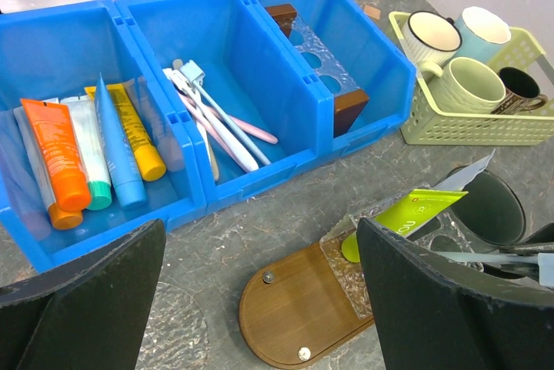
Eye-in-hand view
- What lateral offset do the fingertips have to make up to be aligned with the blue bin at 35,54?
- 23.5 centimetres to the left
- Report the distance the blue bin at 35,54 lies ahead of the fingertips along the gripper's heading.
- Around 24.3 centimetres
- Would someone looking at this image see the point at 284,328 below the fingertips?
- Yes
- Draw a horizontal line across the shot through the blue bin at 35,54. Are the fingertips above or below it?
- Below
